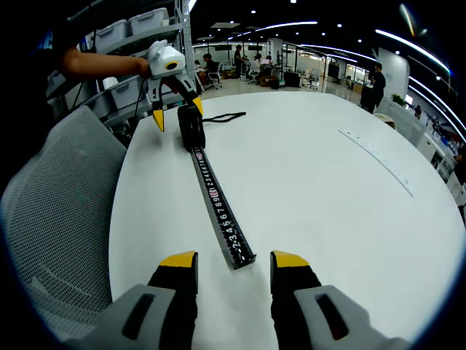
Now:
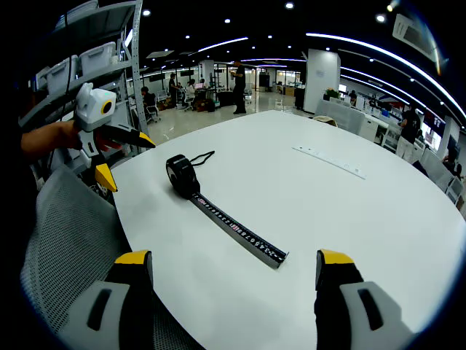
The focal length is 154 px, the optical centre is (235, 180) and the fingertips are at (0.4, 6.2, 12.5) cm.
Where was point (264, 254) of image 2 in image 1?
[225, 243]
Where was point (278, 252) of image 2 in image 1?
[244, 247]
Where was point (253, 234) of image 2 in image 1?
[228, 209]
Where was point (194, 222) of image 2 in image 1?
[180, 175]
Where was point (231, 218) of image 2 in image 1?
[216, 181]
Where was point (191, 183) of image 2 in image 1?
[196, 133]
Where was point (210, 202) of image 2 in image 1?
[207, 159]
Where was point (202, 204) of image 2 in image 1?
[197, 159]
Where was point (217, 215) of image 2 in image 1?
[204, 174]
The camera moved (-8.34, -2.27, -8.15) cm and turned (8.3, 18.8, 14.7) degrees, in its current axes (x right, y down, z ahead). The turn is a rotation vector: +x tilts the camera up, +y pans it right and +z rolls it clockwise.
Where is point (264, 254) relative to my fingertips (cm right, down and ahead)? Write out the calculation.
Same point in image 1: (225, 243)
Lens distortion: small
With the camera's turn undone = (225, 243) rotated by (-8.3, -18.8, -14.7) degrees = (191, 284)
Disparity in x = 191 − 264 = -73 px
Pixels from centre = 191 − 235 = -44 px
Depth = (focal length × move right − pixels from centre × move ahead) / disparity = (154 × (-8.34) − (-44) × (-8.15)) / (-73) = (-1284.36 − 358.6) / (-73) = -1642.96 / (-73) = 22.5 cm
Right of the camera ≈ 4.8 cm
Down from the camera ≈ 12.0 cm
Offset = (right, down, depth) − fingertips = (4.8, 12.0, 22.5) − (0.4, 6.2, 12.5) = (4.4, 5.8, 10.0) cm
Between the fingers? no
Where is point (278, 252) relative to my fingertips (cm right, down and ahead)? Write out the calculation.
Same point in image 1: (244, 247)
Lens distortion: large, but it has little effect on this depth
With the camera's turn undone = (244, 247) rotated by (-8.3, -18.8, -14.7) degrees = (213, 279)
Disparity in x = 213 − 278 = -65 px
Pixels from centre = 213 − 235 = -22 px
Depth = (focal length × move right − pixels from centre × move ahead) / disparity = (154 × (-8.34) − (-22) × (-8.15)) / (-65) = (-1284.36 − 179.3) / (-65) = -1463.66 / (-65) = 22.5 cm
Right of the camera ≈ 7.0 cm
Down from the camera ≈ 11.7 cm
Offset = (right, down, depth) − fingertips = (7.0, 11.7, 22.5) − (0.4, 6.2, 12.5) = (6.6, 5.5, 10.0) cm
Between the fingers? no
